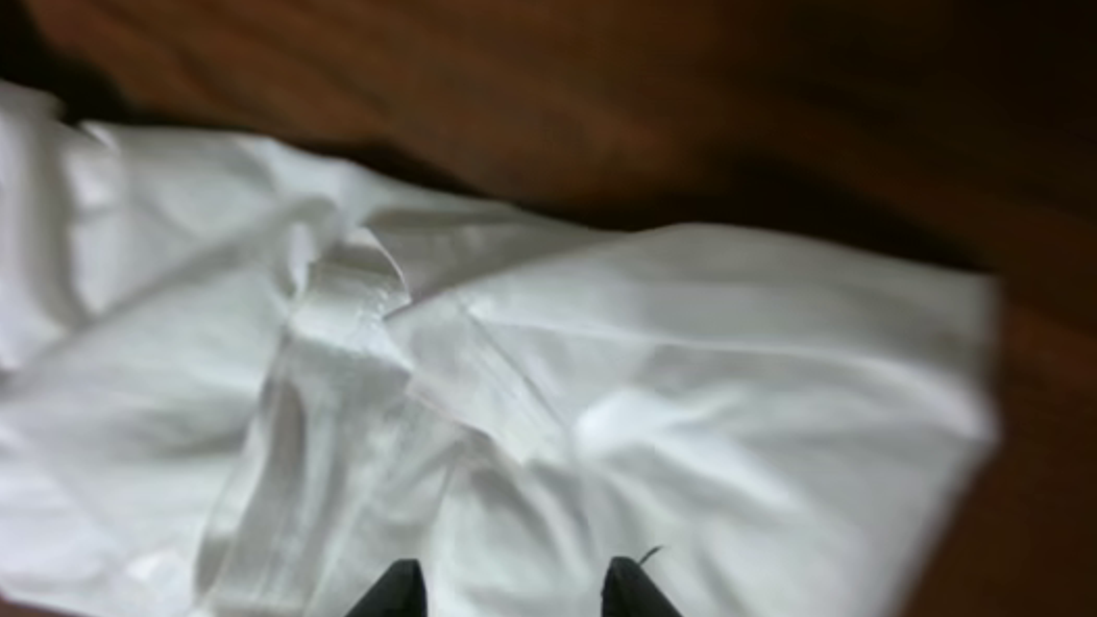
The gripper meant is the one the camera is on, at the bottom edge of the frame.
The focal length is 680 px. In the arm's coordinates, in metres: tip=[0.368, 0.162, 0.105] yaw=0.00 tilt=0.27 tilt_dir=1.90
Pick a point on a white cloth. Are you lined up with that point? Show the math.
White cloth: pixel (543, 397)
Going straight down, the gripper lands at: (549, 418)
Offset right in the picture ≈ -0.002 m
Offset up in the picture ≈ 0.007 m
Picture right, in the arm's axes = (cos(yaw), sin(yaw)) = (cos(0.00), sin(0.00)) = (1.000, 0.000)
Picture up, in the arm's axes = (-sin(yaw), cos(yaw)) = (0.000, 1.000)
Move = offset right × picture right + offset up × picture up = -0.002 × (1.000, 0.000) + 0.007 × (0.000, 1.000) = (-0.002, 0.007) m
Goal = tip + move = (0.368, 0.162) + (-0.002, 0.007) = (0.366, 0.169) m
Length of the move = √((-0.002)² + 0.007²) = 0.007 m
Lined up (within 0.02 m)? 0.007 < 0.02, so yes
